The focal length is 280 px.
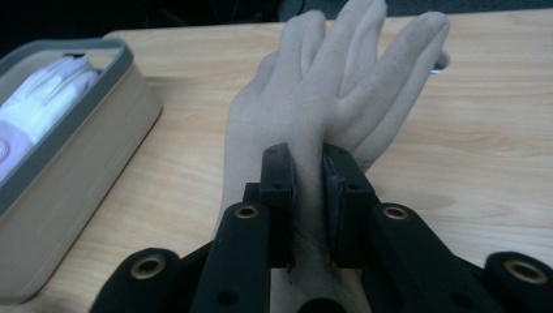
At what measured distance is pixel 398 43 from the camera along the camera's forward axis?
0.404 feet

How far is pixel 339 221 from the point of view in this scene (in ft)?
0.258

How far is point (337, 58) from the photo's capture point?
0.125 metres

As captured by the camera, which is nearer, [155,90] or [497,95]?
[497,95]

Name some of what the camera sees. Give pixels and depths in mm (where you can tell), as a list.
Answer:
- clear bin (78,162)
- white glove (33,98): 285 mm

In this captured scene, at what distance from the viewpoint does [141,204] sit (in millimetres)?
276

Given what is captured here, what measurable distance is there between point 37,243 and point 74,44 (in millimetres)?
231

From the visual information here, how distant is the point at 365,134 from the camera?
0.400ft

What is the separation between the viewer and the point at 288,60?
13.3 centimetres

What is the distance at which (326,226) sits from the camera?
90mm

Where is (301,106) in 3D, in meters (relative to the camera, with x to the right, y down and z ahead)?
(0.010, -0.020, 0.111)

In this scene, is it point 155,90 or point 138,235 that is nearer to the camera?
point 138,235

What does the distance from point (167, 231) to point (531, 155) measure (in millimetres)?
303

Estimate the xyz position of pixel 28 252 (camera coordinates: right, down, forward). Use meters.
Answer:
(-0.200, 0.077, 0.228)

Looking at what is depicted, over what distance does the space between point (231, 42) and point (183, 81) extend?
94 mm

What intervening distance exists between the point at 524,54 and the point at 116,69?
1.302ft

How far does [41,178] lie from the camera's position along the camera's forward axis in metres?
0.226

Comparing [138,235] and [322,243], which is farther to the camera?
[138,235]
